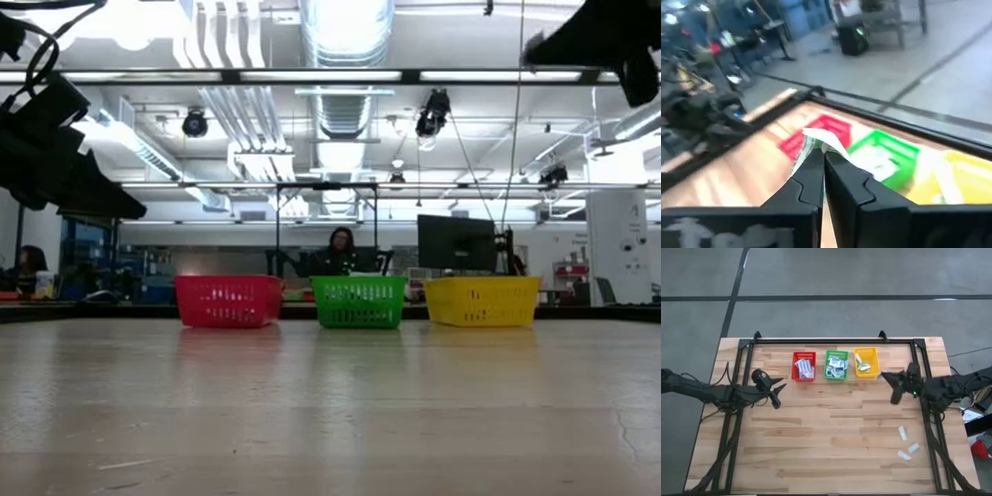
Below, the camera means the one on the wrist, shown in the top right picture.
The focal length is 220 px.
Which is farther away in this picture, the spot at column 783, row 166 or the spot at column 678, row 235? spot at column 783, row 166
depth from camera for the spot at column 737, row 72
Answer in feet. 12.7
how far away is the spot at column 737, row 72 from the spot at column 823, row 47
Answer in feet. 5.7
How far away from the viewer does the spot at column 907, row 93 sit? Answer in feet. 7.6
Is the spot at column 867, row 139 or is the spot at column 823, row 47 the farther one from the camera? spot at column 823, row 47
